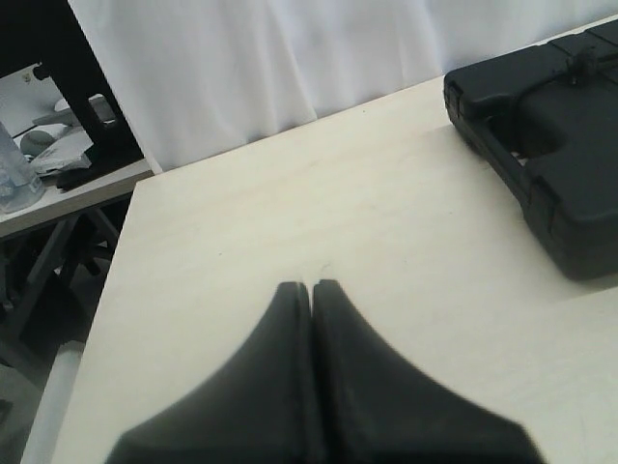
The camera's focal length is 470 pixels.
Give me the depth of the point at [15, 295]. Answer in meters.
Answer:
0.889 m.
How much deeper does the point at [246, 134] sit in the image than the point at [253, 264]? Answer in meters.
Answer:
0.218 m.
How far off is the point at [395, 265] from whoever took this picture? Answer in meters.
Answer:
0.391 m.
